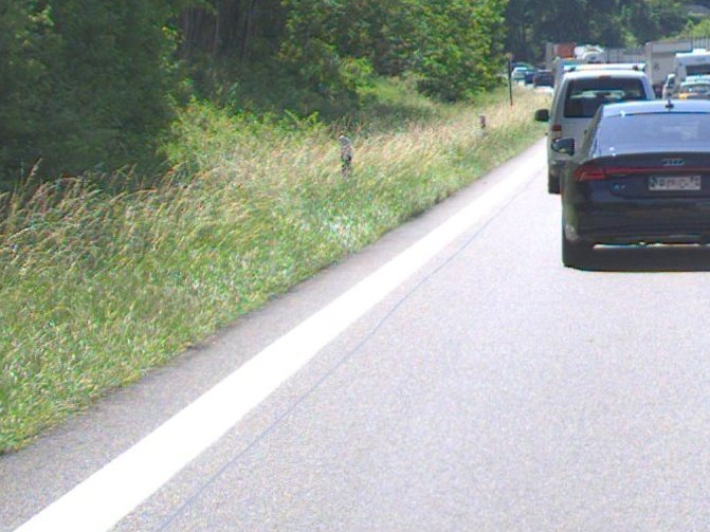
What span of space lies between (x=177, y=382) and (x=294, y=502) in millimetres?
5484

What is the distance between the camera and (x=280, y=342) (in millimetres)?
21380

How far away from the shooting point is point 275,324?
23.4 metres

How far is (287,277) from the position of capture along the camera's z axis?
26321mm

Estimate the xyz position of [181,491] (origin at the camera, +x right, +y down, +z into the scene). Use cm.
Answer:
(-65, 84, 1382)

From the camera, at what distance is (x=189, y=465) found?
14.6 meters

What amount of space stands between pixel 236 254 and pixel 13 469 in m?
10.5

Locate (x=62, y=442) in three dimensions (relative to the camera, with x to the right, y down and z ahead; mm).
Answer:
(-1233, 744, 15534)

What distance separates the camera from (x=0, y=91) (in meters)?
33.6

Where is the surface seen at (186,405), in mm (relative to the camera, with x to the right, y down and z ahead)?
(-798, 661, 17447)

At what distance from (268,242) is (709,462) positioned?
502 inches

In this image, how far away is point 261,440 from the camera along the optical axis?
15.7m

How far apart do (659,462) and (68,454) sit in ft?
8.17

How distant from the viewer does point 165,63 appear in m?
45.6

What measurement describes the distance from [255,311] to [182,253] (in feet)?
2.07

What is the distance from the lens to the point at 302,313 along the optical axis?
24.5 m

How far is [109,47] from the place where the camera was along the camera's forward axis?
41.3 metres
